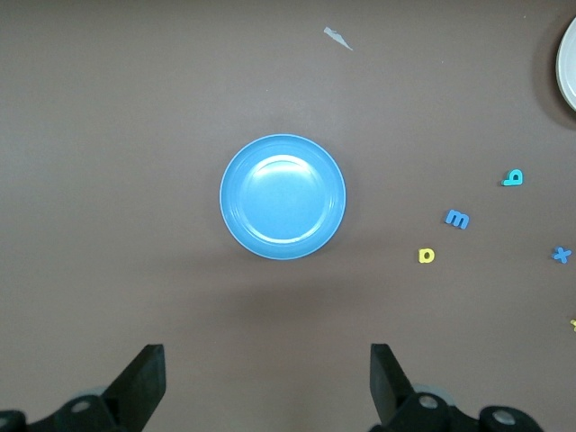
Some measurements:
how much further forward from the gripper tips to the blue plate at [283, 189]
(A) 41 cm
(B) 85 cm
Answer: (A)
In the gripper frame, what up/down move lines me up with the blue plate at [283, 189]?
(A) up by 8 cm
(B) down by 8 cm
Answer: (A)
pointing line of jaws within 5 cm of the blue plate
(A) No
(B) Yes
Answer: (A)
